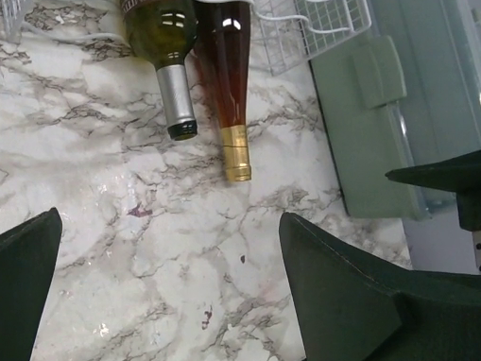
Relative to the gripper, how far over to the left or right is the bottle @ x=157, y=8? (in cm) left: 2.0cm
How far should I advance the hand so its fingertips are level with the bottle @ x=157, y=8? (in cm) 25.1cm
